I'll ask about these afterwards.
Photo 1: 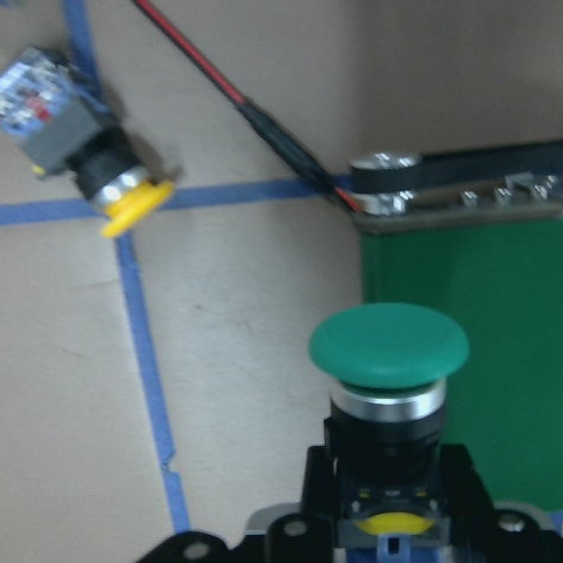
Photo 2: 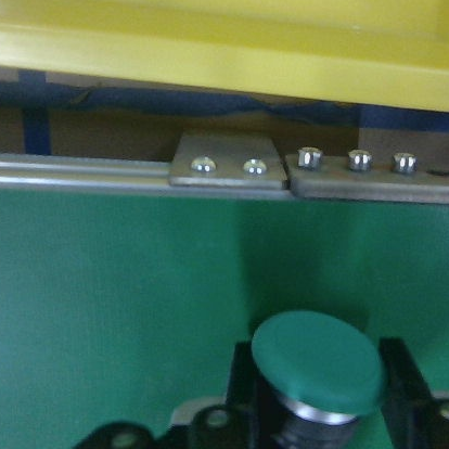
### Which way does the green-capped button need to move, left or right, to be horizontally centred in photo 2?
left

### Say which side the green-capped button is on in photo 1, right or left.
right

